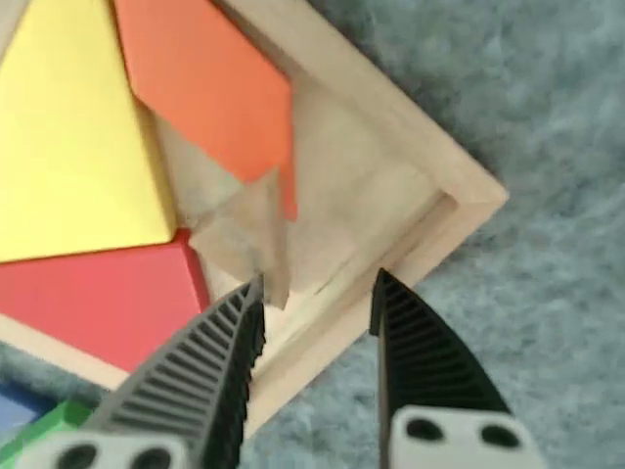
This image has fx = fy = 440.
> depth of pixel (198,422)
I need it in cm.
about 7.8 centimeters
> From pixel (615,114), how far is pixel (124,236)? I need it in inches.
about 4.4 inches
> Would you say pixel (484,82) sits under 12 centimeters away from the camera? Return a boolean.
true
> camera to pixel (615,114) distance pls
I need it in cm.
about 9.3 centimeters
